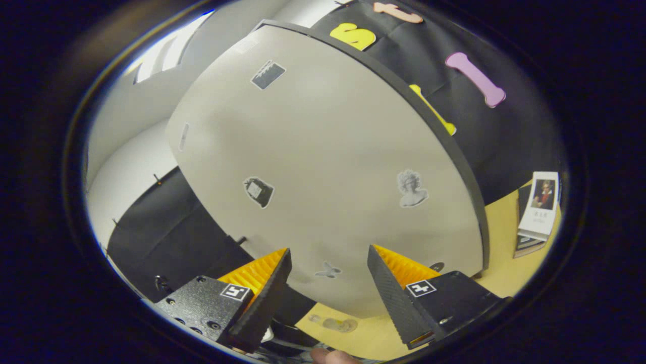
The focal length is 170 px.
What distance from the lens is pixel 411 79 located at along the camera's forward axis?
39.8 centimetres

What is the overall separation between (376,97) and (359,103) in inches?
0.72

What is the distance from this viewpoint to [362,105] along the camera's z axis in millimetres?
134

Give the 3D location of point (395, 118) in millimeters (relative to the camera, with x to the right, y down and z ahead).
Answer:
(67, -73, 130)

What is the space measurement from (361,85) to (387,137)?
6.5 centimetres

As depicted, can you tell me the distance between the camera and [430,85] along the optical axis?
0.369 meters

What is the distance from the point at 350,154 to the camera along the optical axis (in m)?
0.152

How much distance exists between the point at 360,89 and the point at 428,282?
0.605 feet

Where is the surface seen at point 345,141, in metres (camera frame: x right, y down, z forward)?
(0.020, -0.048, 0.149)

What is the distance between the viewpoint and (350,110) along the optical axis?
0.453 ft

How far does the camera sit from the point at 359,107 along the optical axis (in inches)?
5.32

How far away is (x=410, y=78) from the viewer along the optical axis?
399 mm

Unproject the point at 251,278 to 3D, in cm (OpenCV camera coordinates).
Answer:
(-5.1, 7.3, 8.7)

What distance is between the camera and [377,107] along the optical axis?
5.15 inches

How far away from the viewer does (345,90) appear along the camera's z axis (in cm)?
13.2
